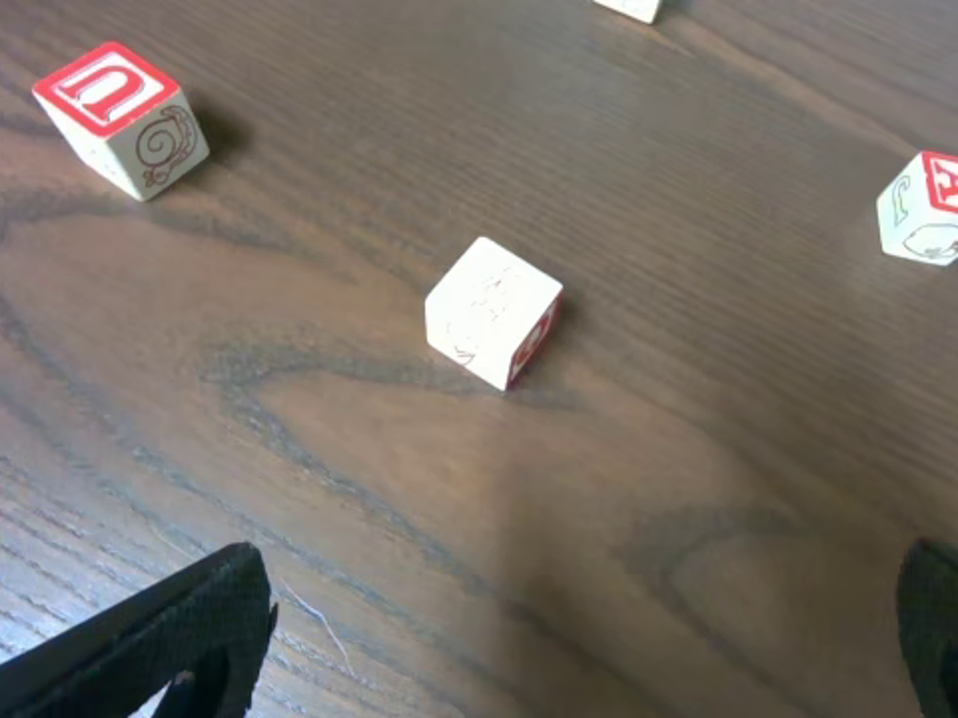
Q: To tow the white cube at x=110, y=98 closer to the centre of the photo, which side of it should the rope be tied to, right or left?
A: right
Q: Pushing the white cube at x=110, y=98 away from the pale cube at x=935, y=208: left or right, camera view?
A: left
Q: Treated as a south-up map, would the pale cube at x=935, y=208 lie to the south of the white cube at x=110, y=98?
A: no
